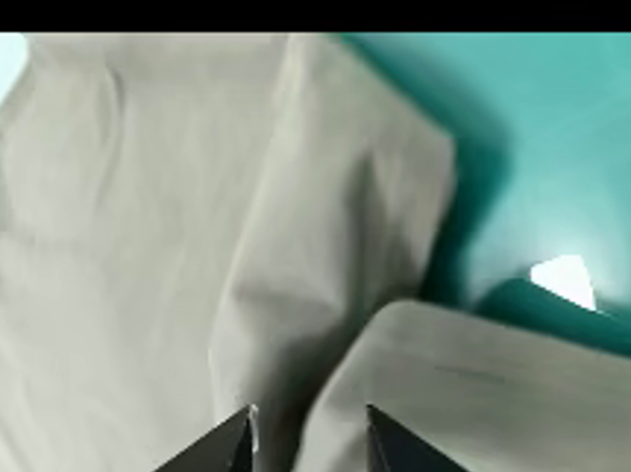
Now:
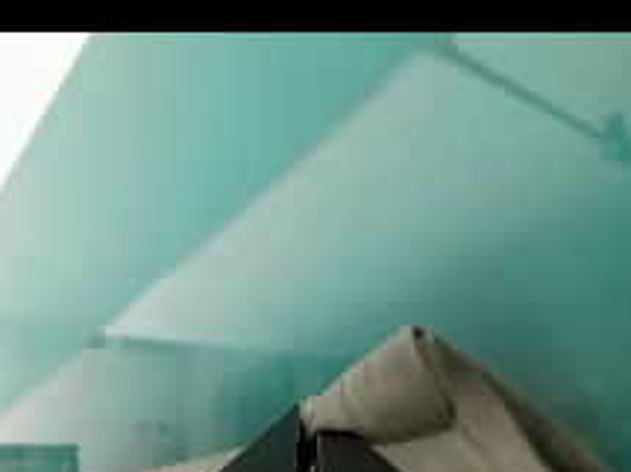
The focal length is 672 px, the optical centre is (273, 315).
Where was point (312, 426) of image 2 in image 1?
on the gripper
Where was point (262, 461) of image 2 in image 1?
on the gripper
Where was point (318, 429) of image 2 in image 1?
on the gripper
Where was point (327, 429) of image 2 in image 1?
on the gripper
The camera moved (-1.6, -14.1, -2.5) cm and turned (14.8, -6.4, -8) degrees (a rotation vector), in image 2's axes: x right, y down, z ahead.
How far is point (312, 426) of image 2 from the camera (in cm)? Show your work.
In image 1: it moves with the camera, so can't triangulate
Depth ≈ 15.1 cm
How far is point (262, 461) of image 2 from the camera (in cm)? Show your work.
In image 1: it moves with the camera, so can't triangulate
Depth ≈ 13.0 cm
